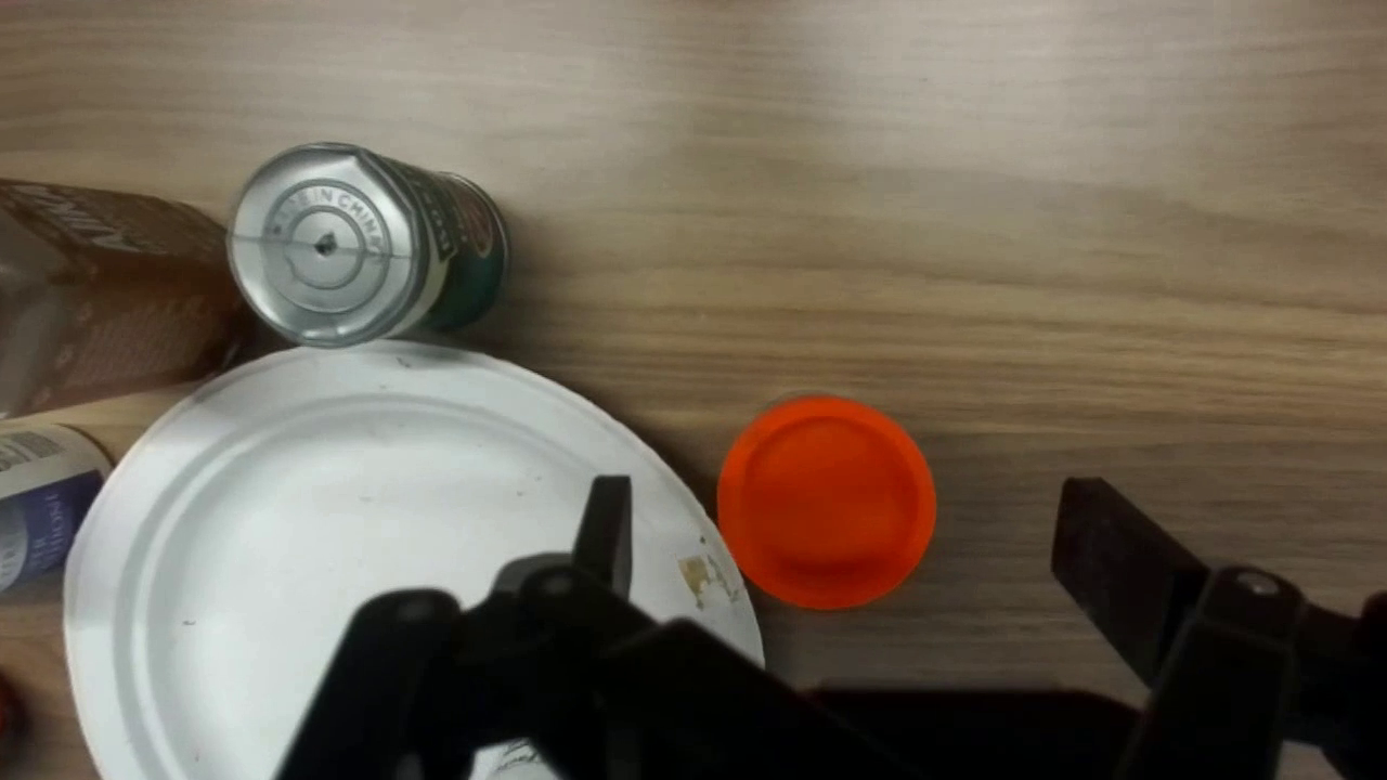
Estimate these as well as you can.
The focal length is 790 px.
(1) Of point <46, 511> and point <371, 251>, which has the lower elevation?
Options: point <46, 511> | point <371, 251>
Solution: point <46, 511>
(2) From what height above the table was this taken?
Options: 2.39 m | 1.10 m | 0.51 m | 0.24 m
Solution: 0.24 m
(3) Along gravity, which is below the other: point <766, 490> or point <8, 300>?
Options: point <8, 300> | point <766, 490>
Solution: point <766, 490>
